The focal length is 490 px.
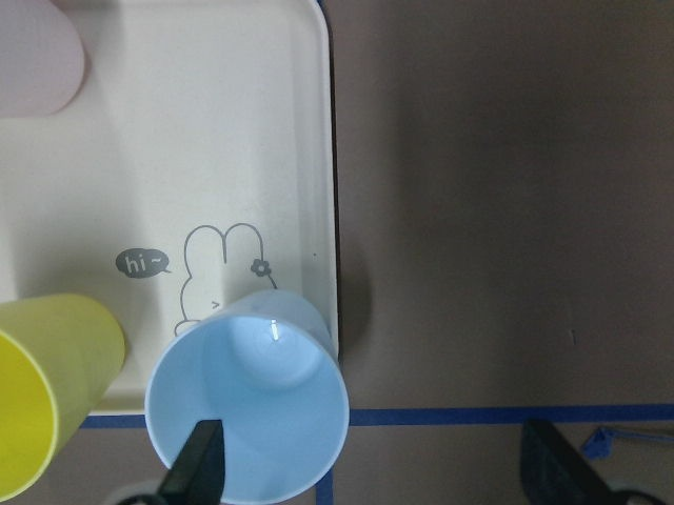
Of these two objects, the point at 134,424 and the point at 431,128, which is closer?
the point at 431,128

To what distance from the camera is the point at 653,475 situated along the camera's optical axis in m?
0.279

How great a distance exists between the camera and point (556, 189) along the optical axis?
25.4 cm

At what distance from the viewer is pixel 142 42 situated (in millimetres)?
242

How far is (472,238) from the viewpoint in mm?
258

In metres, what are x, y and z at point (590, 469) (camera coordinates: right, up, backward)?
(0.060, -0.051, -0.116)

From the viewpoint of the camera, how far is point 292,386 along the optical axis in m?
0.264

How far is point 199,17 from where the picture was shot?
0.239 meters

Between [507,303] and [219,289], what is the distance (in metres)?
0.155

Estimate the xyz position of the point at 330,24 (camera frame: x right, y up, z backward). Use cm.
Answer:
(-0.5, 11.4, -24.2)

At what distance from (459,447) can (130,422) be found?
18.7 cm

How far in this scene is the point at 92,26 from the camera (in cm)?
24.1

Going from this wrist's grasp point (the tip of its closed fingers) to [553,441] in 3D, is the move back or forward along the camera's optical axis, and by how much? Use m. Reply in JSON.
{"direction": "back", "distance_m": 0.032}

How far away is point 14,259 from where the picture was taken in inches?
10.23

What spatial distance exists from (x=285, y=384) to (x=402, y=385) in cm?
6.5

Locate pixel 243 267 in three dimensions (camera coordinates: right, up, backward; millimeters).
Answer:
(-51, -7, -260)

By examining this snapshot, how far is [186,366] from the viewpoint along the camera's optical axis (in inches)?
8.34

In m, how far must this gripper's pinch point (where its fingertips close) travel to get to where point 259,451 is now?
0.077

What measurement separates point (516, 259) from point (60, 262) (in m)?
0.243

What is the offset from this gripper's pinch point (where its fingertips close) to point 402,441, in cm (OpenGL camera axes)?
(2.3, -4.8, -11.6)

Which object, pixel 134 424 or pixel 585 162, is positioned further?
pixel 134 424

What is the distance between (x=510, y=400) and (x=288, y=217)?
0.524ft

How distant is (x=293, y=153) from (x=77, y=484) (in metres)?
0.228

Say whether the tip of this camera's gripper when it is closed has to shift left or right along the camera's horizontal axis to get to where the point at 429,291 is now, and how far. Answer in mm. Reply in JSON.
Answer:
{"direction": "right", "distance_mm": 36}
